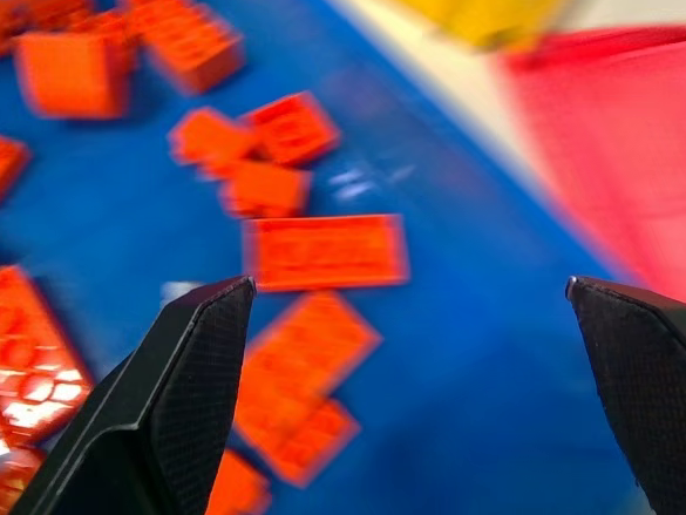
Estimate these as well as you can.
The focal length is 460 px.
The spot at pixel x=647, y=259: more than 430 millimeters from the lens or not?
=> no
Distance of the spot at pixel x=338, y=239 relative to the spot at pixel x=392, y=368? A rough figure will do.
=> 58 millimeters
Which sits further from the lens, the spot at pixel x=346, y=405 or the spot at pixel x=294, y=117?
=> the spot at pixel x=294, y=117
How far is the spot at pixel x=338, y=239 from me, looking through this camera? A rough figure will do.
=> 198 millimeters
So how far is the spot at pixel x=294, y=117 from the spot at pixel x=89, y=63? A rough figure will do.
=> 91 millimeters
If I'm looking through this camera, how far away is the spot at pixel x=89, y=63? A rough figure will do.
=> 197 millimeters
